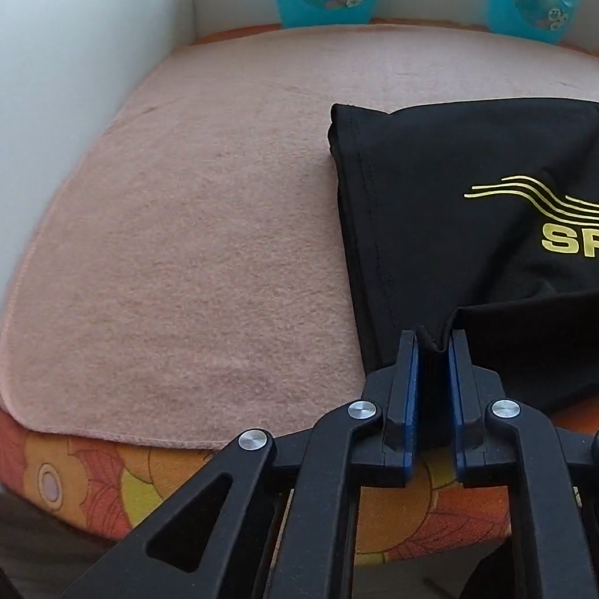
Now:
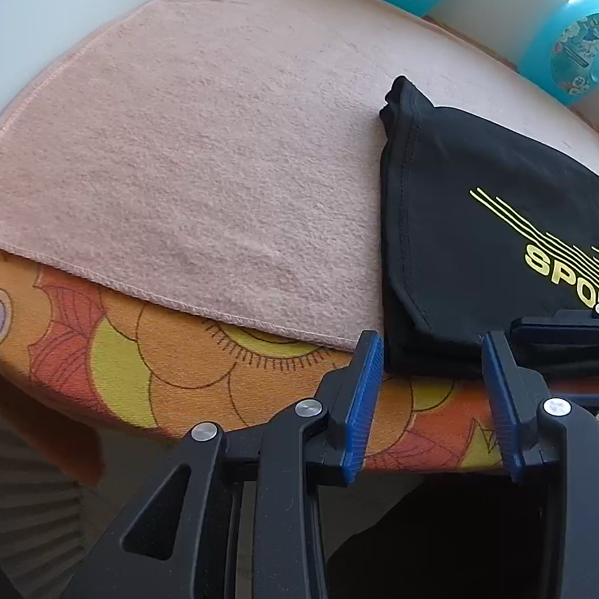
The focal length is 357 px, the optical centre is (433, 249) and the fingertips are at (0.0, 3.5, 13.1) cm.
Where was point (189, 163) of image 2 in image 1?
[150, 297]
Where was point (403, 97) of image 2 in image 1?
[340, 130]
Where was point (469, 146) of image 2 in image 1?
[444, 143]
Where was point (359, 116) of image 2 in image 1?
[308, 165]
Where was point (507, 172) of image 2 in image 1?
[500, 150]
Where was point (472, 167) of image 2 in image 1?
[455, 166]
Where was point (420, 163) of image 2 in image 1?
[386, 192]
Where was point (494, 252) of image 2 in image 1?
[502, 257]
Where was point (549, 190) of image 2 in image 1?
[554, 148]
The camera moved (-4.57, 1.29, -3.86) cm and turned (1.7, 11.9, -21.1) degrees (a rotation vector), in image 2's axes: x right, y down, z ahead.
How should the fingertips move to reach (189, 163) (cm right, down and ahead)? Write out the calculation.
Same point in image 1: (150, 297)
Lens distortion: too large to triangulate
Estimated depth ≈ 14.1 cm
Right of the camera ≈ -11.9 cm
Down from the camera ≈ -4.2 cm
From the fingertips = (right, down, depth) − fingertips = (-11.9, -4.2, 14.1) − (0.0, 3.5, 13.1) = (-11.9, -7.7, 1.0) cm
Between the fingers? no
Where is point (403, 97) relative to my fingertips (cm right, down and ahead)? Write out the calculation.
Same point in image 1: (340, 130)
Lens distortion: small
With the camera's turn undone = (340, 130) rotated by (-1.7, -11.9, 21.1) degrees = (310, 93)
Shift in x = 310 − 403 = -93 px
Pixels from centre = 310 − 433 = -123 px
Depth = (focal length × move right − pixels from centre × move ahead) / shift = (357 × (-4.57) − (-123) × (-3.86)) / (-93) = (-1631.49 − 474.78) / (-93) = -2106.27 / (-93) = 22.6 cm
Right of the camera ≈ -2.0 cm
Down from the camera ≈ -10.3 cm
From the fingertips = (right, down, depth) − fingertips = (-2.0, -10.3, 22.6) − (0.0, 3.5, 13.1) = (-2.0, -13.8, 9.5) cm
Between the fingers? no
